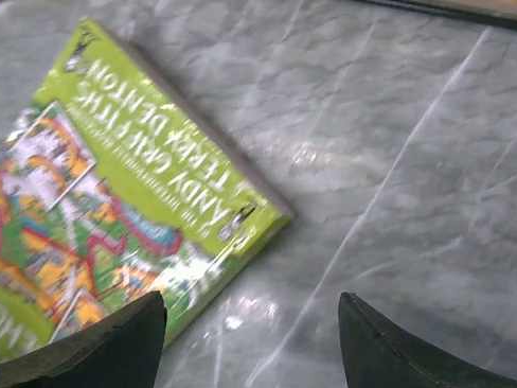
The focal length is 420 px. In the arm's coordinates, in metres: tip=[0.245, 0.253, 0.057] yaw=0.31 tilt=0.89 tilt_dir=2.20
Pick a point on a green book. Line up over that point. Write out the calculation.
Green book: at (113, 198)
Going straight down, the gripper lands at: (291, 287)
Gap right in the picture ≈ -0.077 m
Gap up in the picture ≈ 0.041 m
Picture right, in the arm's axes = (cos(yaw), sin(yaw)) = (cos(0.31), sin(0.31)) = (0.952, 0.305)
Picture up, in the arm's axes = (-sin(yaw), cos(yaw)) = (-0.305, 0.952)
Move = gap right · picture right + gap up · picture up = -0.077 · (0.952, 0.305) + 0.041 · (-0.305, 0.952) = (-0.086, 0.016) m
New position = tip + move = (0.245, 0.253) + (-0.086, 0.016) = (0.159, 0.269) m
Distance to move = √((-0.086)² + 0.016²) = 0.087 m
Lined up before the move (within 0.02 m)? 0.087 ≥ 0.02, so no
